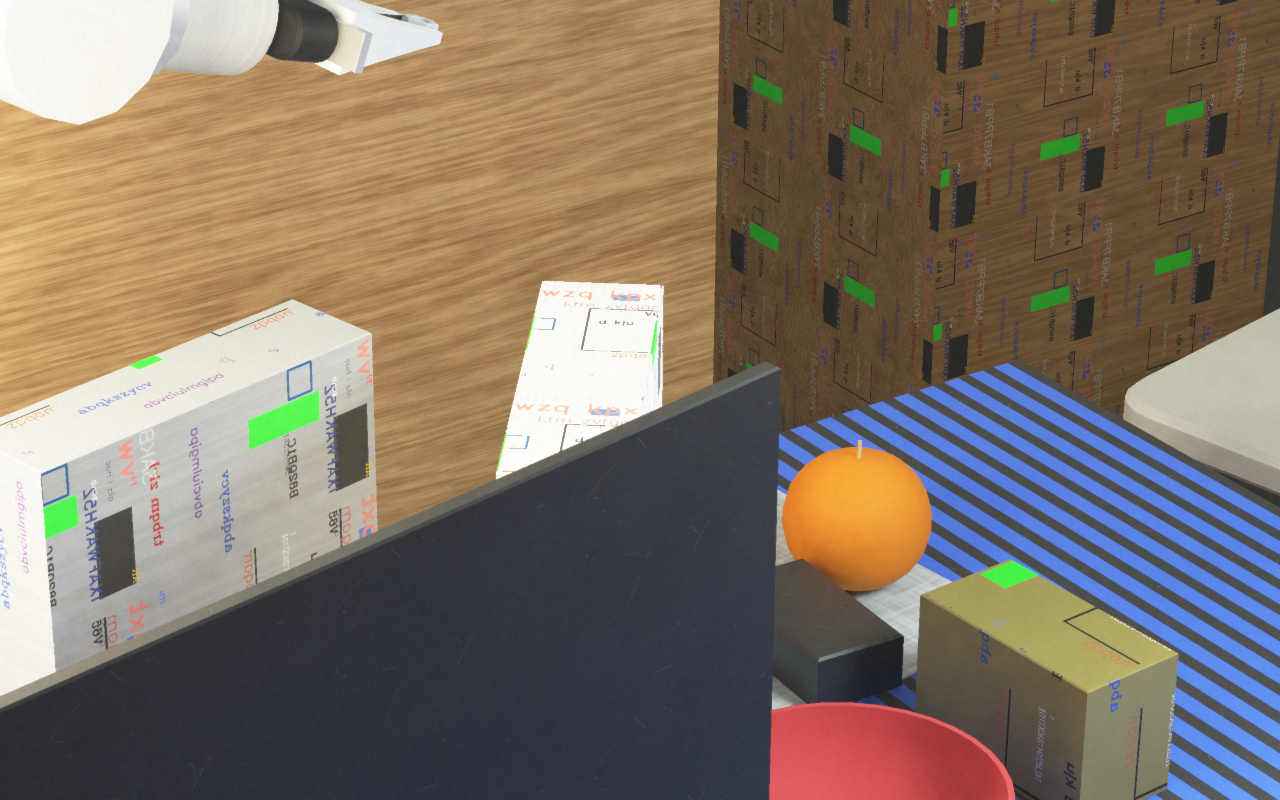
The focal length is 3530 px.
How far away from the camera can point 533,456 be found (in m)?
1.421

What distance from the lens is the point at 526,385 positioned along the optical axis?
147.9 cm

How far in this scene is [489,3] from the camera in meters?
2.314

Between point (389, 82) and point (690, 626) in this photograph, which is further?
point (389, 82)

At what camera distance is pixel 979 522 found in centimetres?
202.6

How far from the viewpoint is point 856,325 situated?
3.326m

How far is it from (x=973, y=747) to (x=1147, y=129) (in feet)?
5.462

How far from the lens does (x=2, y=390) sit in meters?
2.213

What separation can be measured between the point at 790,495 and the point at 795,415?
4.985 ft

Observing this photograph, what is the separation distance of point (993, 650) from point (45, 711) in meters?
0.760

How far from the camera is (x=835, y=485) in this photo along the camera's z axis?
6.278 feet

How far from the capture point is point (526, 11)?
233.4 centimetres

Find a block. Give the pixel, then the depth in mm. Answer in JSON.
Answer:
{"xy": [830, 640], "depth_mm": 1837}

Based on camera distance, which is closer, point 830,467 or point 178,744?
point 178,744

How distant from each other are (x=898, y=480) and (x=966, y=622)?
0.171m

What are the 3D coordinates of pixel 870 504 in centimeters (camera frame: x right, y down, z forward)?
(12.4, 5.6, 190.7)

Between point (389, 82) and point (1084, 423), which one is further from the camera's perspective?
point (389, 82)

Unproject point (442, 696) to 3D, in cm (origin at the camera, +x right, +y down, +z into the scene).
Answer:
(-6.8, 10.2, 121.2)
